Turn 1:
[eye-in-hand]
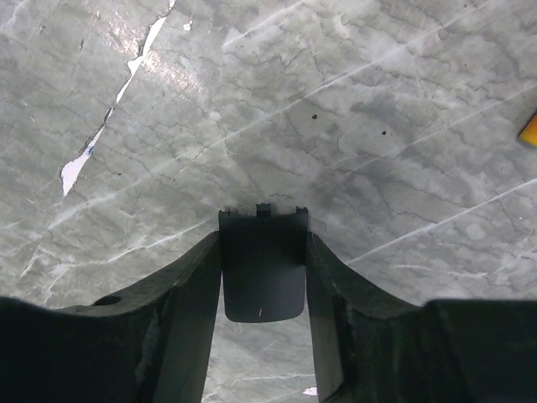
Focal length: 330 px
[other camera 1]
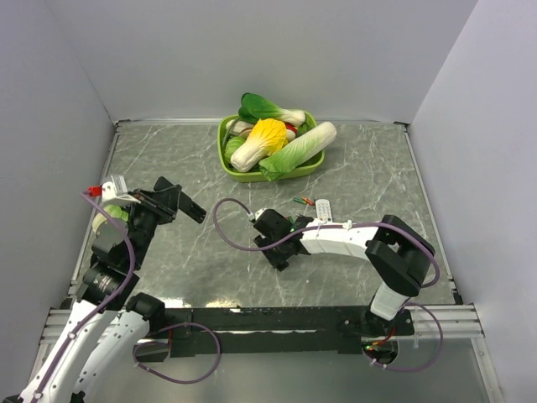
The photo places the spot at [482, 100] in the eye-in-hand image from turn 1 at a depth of 0.121 m.
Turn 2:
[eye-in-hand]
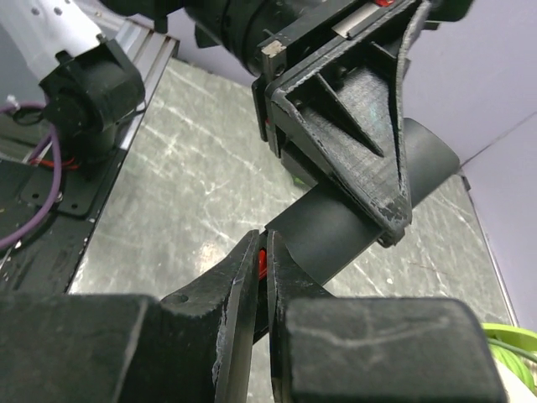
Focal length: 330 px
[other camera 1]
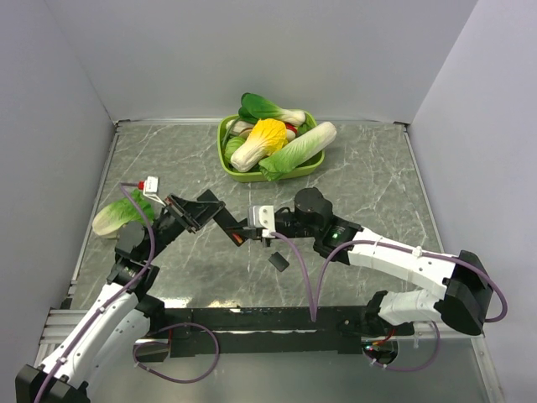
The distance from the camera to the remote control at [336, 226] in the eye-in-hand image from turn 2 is 0.149 m.
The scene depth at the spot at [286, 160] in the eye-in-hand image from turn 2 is 0.190 m.
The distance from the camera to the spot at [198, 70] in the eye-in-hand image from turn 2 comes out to 0.603 m.
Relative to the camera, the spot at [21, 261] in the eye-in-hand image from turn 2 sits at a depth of 0.334 m.
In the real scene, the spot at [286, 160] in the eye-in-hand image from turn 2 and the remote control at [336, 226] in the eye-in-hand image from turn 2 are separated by 0.058 m, point to point.
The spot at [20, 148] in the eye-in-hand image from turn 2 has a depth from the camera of 0.390 m.
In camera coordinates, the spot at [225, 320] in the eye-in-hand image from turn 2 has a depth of 0.078 m.
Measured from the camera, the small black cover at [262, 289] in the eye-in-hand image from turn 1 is 0.151 m away.
